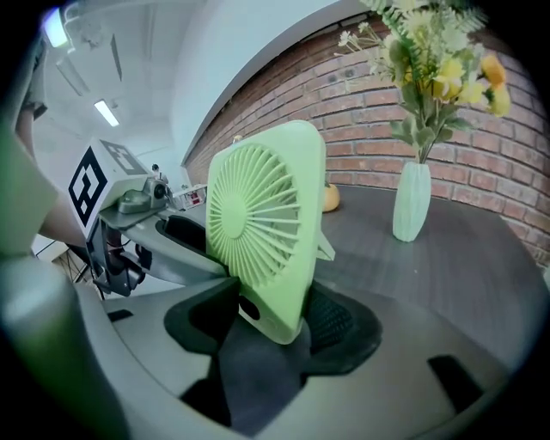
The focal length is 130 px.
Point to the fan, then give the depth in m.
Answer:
(262, 223), 0.083 m

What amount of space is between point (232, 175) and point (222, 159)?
24 mm

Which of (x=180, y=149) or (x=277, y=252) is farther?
(x=180, y=149)

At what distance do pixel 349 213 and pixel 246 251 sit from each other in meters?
0.292

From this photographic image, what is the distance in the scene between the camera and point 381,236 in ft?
0.634

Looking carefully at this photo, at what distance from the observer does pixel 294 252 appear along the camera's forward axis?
7.0 cm

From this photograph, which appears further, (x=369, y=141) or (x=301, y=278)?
(x=369, y=141)

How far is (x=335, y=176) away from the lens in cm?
52.8

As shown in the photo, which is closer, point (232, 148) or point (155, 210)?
point (232, 148)

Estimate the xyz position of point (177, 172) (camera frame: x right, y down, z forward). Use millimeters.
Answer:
(-2904, -1335, 3375)

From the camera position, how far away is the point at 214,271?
98mm

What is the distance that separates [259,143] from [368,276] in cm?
19.4

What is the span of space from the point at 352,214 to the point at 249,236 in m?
0.288

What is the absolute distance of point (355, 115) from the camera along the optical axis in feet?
1.178

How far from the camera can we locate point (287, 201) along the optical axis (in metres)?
0.073

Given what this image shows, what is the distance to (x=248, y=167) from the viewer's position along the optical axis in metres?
0.089

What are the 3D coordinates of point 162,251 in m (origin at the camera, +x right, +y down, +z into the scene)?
(-0.086, 0.028, 0.083)

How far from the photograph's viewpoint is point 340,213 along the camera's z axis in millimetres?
302
